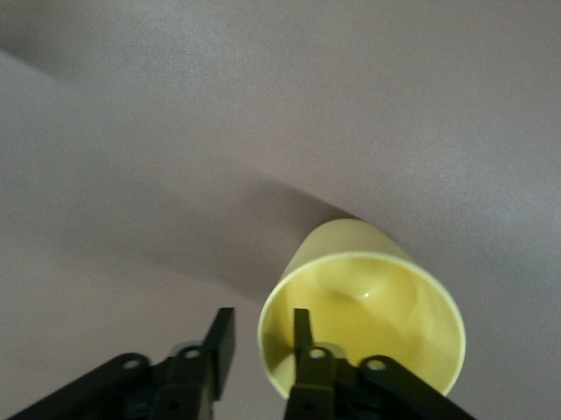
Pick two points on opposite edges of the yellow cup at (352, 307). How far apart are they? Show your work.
Real size ≈ 7.1 cm
Opposite edges: (262, 309), (455, 305)
Size in pixels = √((455 - 262)² + (309 - 305)²) = 193 px
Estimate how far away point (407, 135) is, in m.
0.187
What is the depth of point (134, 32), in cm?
18.6
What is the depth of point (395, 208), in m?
0.197
